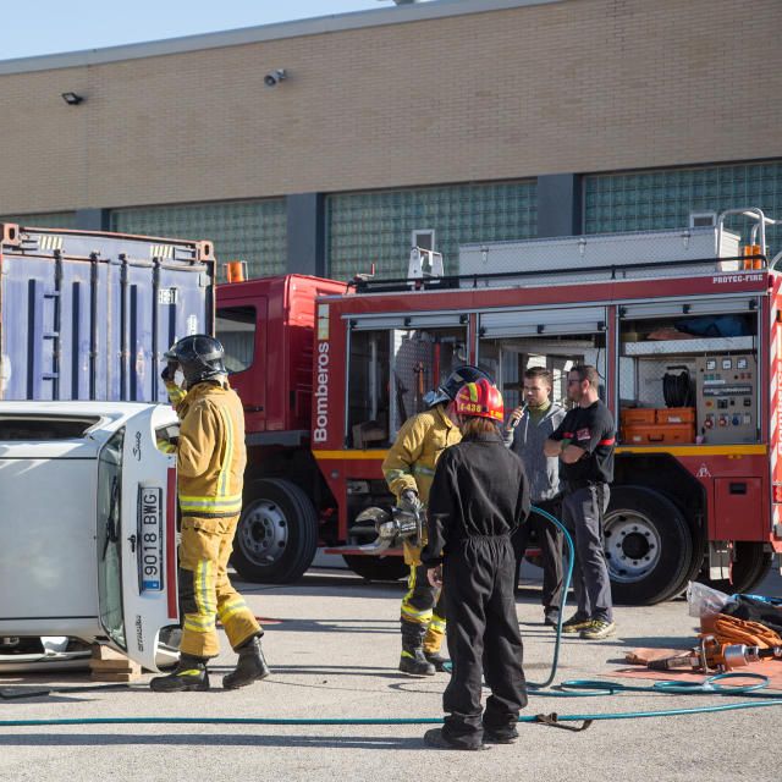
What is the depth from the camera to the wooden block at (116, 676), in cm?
1763.6
